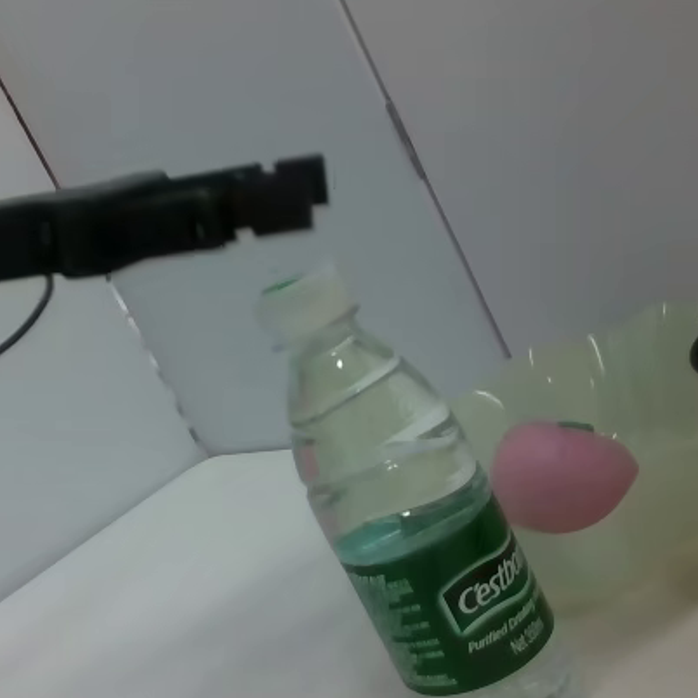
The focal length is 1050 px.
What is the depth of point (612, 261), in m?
0.550
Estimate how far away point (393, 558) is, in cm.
35.7
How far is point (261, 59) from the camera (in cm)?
66.3
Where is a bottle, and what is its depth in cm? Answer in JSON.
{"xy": [405, 509], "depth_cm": 35.0}
